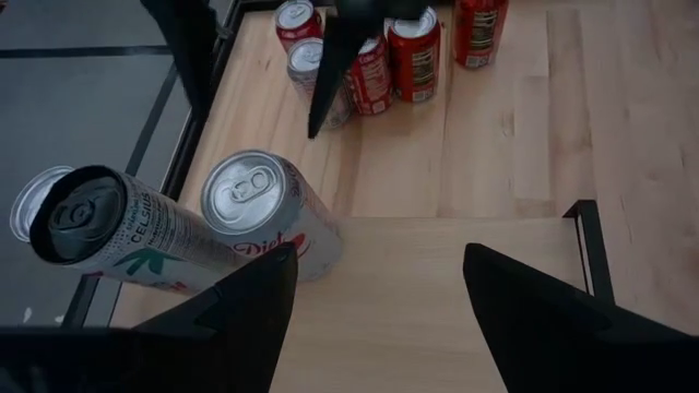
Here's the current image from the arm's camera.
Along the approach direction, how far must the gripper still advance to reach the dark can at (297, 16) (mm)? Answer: about 419mm
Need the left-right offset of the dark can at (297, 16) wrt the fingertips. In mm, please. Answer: left by 83mm
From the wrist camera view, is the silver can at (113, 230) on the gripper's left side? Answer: yep
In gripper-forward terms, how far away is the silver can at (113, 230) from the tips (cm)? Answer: about 5.6cm
